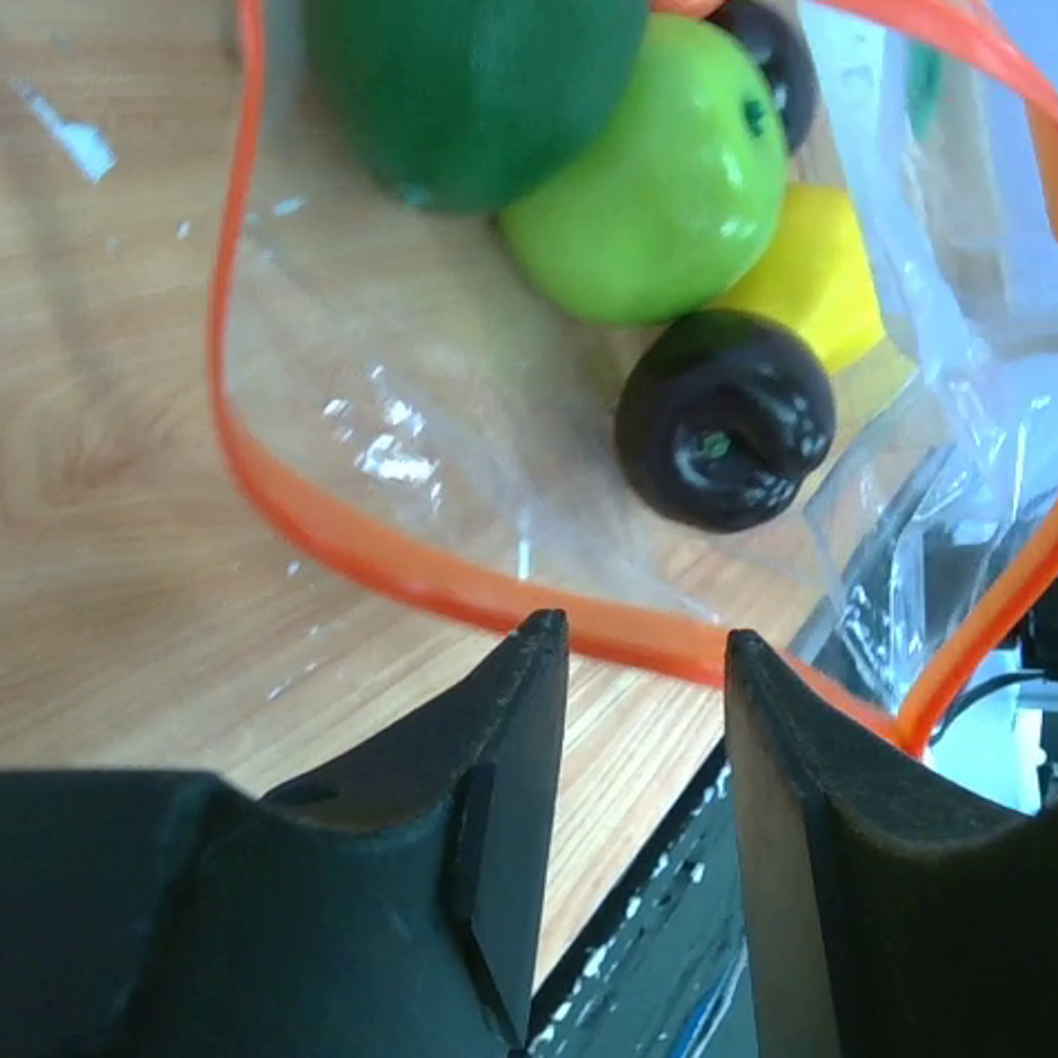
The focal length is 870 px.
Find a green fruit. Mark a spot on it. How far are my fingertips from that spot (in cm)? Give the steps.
Where the fingertips would meet: at (642, 640), depth ≈ 14.9 cm
Green fruit: at (661, 214), depth ≈ 21.3 cm
Forward = object depth - fingertip depth = 21.3 - 14.9 = 6.4 cm
Right of the fingertips ≈ 0.4 cm
Down from the fingertips ≈ -9.7 cm
Distance = √(forward² + right² + down²) = √(6.4² + 0.4² + (-9.7)²) = 11.6 cm
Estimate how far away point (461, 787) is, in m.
0.077
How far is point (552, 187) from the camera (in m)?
0.215
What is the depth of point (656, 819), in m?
0.297
